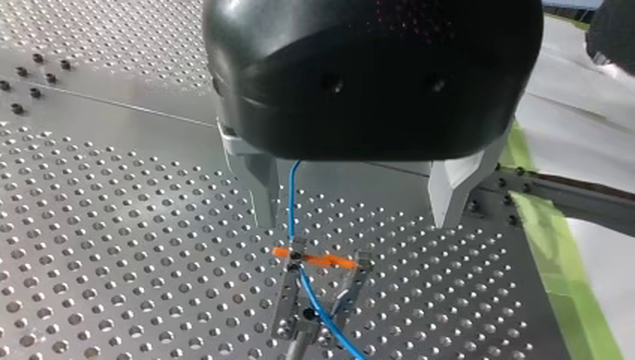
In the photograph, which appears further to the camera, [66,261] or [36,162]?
[36,162]

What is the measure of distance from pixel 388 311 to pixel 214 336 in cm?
13.4

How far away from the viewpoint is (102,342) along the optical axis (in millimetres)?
296

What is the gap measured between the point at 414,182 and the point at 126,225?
0.283 m

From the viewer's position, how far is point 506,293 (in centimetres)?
40.0

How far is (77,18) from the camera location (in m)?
0.579

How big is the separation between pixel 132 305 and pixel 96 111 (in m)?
0.233

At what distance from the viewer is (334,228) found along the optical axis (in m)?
0.411

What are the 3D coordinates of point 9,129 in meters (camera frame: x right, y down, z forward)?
(-0.285, -0.059, 0.415)

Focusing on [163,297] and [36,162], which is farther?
[36,162]

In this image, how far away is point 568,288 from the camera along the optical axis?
0.418 m

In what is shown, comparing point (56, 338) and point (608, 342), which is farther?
point (608, 342)

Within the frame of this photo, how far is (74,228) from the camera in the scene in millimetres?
354

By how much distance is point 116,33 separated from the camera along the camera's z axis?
0.572m

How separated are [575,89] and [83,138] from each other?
73.6 cm

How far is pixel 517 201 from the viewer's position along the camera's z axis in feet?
1.627

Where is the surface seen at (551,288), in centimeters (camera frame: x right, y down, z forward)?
(20.7, 8.5, 41.4)

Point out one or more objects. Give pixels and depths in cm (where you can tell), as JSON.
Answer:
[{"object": "metal fork clip", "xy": [289, 290], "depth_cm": 18.6}, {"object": "blue cable", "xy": [291, 203]}]
